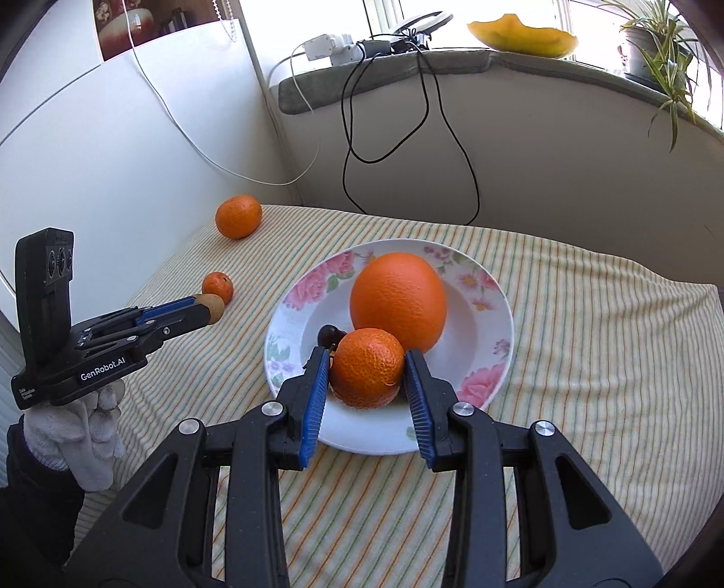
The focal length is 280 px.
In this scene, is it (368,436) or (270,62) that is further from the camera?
(270,62)

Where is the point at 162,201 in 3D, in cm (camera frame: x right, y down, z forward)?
(-34.2, -14.4, 36.7)

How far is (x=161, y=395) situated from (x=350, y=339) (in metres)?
0.233

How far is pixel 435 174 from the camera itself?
1.460 feet

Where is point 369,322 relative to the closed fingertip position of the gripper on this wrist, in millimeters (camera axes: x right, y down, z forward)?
(2, -15, 34)

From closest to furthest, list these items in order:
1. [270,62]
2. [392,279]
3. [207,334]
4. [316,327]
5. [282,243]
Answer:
[392,279] → [316,327] → [207,334] → [282,243] → [270,62]

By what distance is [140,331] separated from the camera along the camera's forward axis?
0.124 meters

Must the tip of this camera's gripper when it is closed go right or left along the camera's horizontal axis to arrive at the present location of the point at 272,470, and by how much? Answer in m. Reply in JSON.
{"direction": "left", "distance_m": 0.024}

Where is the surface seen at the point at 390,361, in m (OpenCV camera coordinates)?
(0.011, 0.030, 0.106)

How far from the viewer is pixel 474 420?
0.220 ft

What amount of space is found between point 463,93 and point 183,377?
50.0cm

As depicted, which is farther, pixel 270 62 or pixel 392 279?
pixel 270 62

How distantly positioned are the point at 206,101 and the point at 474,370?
573mm

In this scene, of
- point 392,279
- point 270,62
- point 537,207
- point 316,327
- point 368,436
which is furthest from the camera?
point 270,62

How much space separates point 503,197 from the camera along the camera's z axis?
412 millimetres

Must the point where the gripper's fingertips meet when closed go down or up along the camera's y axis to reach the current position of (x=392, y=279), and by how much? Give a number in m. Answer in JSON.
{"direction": "up", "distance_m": 0.040}

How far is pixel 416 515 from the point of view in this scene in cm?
11.8

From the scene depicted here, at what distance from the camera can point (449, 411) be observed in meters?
0.073

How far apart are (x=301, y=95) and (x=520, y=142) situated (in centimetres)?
39.5

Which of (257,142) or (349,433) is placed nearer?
(349,433)

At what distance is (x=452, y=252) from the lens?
0.218 meters

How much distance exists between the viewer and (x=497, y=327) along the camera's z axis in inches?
6.54

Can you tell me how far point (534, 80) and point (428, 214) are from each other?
0.317 metres

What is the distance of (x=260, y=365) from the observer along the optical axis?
0.720ft

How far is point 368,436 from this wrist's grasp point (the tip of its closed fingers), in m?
0.049

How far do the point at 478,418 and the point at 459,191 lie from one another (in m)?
0.449

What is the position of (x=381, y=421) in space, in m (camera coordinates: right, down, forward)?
(0.010, 0.080, 0.151)
